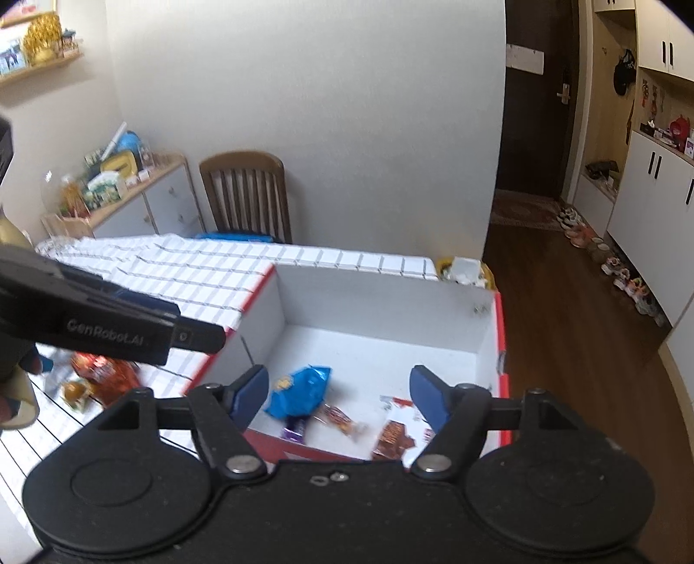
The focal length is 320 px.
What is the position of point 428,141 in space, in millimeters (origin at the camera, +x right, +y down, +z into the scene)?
(316, -559, 1045)

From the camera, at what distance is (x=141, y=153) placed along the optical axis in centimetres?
112.2

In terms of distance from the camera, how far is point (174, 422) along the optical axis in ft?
0.25

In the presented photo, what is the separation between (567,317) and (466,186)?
0.96m

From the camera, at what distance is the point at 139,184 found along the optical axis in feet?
3.48

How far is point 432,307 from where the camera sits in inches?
14.88

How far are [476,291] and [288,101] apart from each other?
105.7 centimetres

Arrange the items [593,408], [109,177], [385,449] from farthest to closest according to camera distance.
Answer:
[593,408], [109,177], [385,449]

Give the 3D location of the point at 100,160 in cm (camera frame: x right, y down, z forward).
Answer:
(-102.8, -58.0, 100.7)

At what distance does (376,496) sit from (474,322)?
0.36 meters

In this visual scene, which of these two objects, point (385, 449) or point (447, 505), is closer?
point (447, 505)

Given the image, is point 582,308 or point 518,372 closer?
point 518,372

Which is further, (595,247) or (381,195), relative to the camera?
(595,247)

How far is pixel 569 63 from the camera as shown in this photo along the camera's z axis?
5.333 ft

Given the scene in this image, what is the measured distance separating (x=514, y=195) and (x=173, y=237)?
276.2 cm

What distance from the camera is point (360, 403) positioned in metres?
0.36

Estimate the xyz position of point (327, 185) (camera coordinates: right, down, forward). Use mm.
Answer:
(-55, -438, 1239)

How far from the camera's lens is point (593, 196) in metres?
1.91

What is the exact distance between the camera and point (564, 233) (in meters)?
2.06

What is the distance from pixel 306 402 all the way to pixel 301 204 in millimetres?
1107

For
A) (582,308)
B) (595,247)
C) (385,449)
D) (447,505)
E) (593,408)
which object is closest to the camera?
(447,505)

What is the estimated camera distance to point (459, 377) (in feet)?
1.25

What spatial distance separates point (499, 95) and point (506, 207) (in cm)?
167.8
